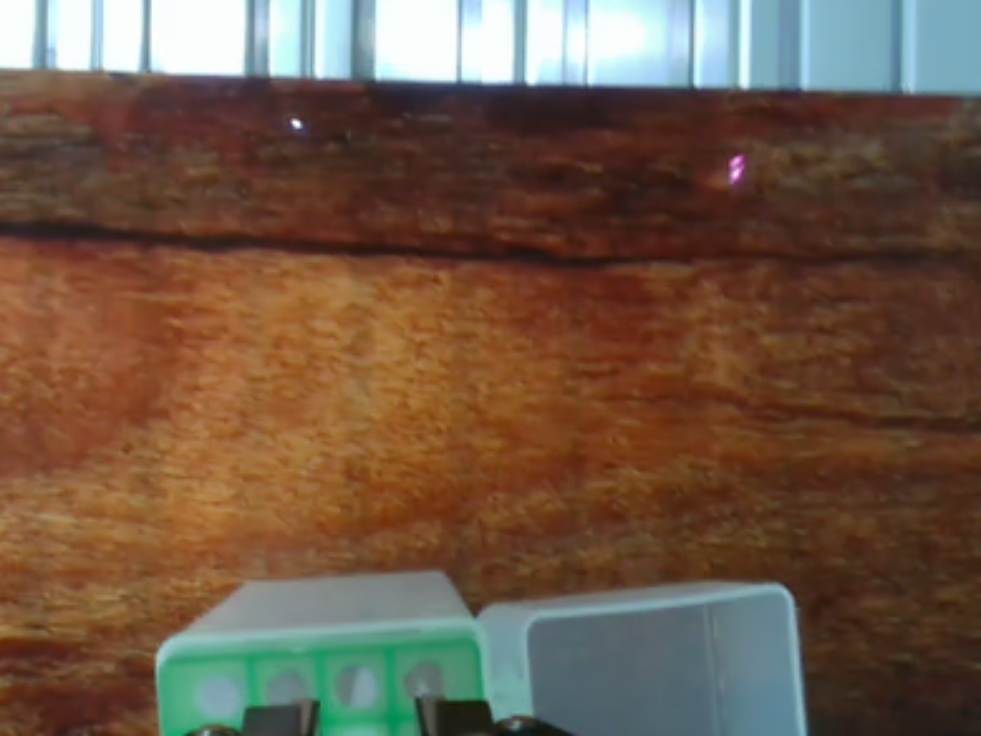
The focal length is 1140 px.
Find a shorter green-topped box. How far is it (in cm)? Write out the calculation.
Pixel: (361, 644)
Edge pixels: (156, 676), (479, 660)
Size in the image = √((479 − 156)² + (676 − 660)²) = 323 px
Real size ≈ 8.4 cm
Depth = focal length × real size ÷ size in the image = 1140 × 8.4 ÷ 323 = 29.6 cm
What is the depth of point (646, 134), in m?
0.429
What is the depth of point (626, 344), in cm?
42.7
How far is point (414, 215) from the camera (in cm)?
42.9
